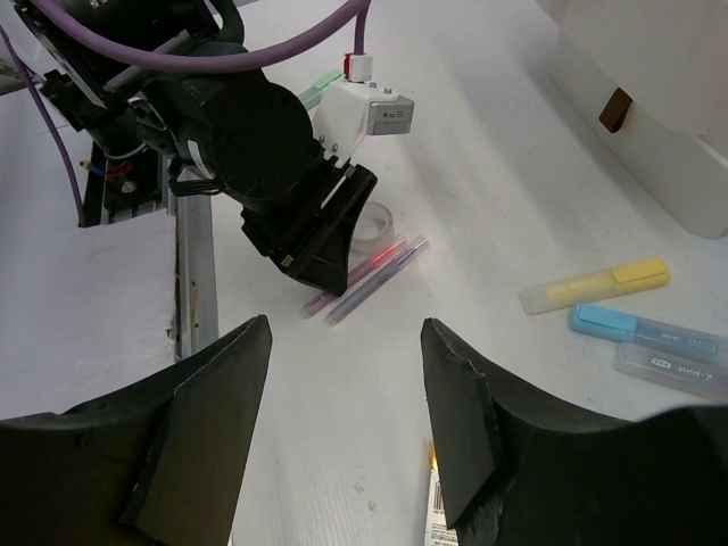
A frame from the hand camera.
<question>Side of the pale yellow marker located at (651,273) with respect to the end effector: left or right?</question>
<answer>From what I can see, right.</answer>
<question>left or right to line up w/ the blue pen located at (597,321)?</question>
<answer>Right.</answer>
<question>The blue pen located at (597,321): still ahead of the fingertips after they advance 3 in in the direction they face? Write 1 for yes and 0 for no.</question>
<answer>1</answer>
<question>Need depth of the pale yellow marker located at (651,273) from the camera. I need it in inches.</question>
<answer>Estimated at 14.0 in.</answer>
